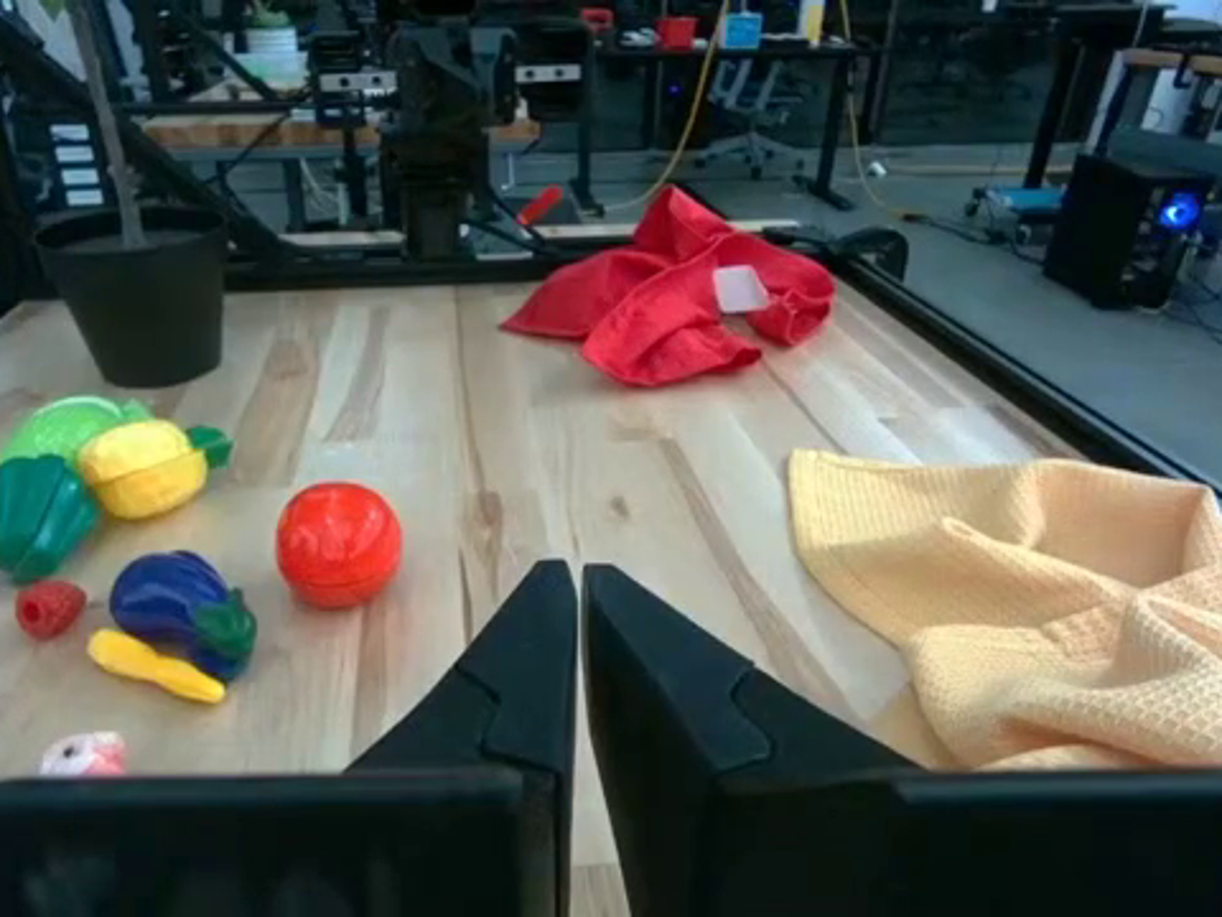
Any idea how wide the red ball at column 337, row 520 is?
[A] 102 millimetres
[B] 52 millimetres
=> B
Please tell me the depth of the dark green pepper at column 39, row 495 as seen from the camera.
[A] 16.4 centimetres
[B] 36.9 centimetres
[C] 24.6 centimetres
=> B
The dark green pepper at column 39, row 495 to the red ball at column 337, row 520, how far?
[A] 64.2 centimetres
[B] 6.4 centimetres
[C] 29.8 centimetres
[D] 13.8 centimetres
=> D
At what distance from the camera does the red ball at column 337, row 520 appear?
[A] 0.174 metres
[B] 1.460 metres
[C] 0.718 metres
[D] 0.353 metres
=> D
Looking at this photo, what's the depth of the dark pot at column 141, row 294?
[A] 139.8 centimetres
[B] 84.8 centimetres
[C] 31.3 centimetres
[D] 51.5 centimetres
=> D
